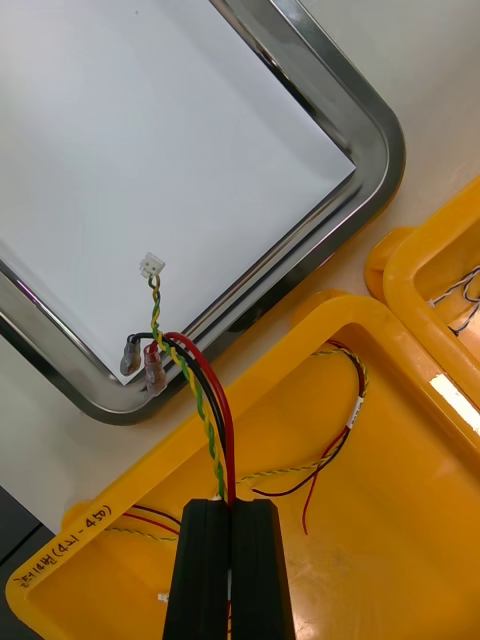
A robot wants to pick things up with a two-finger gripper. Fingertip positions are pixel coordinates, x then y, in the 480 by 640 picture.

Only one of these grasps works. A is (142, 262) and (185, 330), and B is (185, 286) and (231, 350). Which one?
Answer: A

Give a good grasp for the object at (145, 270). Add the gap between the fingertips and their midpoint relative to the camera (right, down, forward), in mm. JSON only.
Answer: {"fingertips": [[129, 296], [195, 282]], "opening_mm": 44, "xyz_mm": [-44, -19, 250]}

